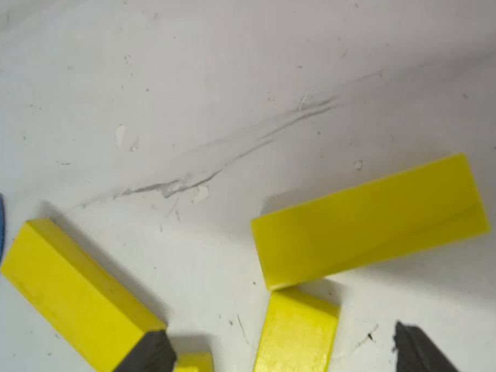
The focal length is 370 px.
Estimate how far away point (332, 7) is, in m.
0.176
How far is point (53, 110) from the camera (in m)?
0.212
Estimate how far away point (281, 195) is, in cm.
17.2
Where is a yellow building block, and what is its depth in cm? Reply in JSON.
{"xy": [417, 209], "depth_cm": 14.4}
